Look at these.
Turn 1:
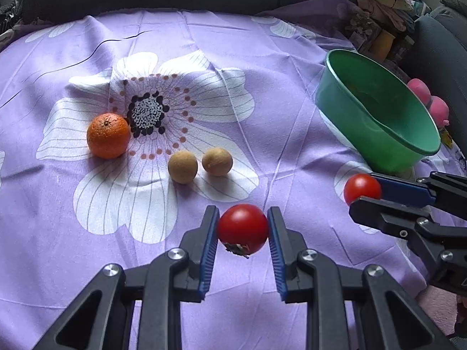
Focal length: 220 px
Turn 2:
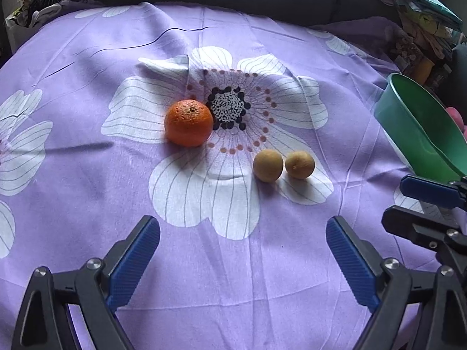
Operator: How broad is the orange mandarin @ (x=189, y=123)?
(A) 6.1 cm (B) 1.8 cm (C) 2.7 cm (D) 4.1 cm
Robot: (D)
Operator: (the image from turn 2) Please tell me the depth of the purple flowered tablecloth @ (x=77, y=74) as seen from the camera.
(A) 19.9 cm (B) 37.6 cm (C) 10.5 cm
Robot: (A)
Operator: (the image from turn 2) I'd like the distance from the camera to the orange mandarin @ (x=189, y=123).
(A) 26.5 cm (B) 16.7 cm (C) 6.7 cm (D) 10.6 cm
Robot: (B)
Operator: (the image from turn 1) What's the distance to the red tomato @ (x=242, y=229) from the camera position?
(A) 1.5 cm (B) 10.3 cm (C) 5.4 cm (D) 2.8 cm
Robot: (B)
